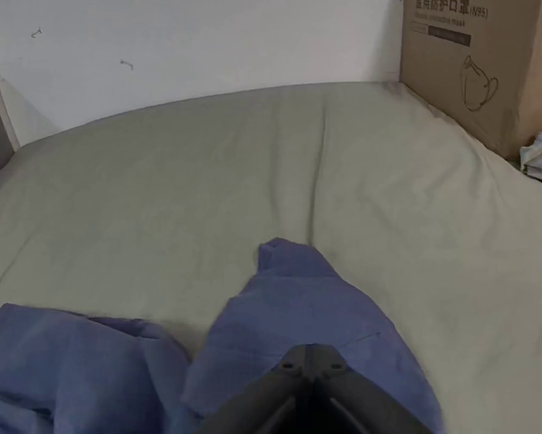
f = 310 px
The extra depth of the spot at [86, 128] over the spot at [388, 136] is 0.336 metres.
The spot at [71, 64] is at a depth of 0.838 metres.
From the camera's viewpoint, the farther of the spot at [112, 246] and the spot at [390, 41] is the spot at [390, 41].
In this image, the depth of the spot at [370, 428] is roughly 0.060 metres.
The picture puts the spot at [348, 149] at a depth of 0.535 metres.
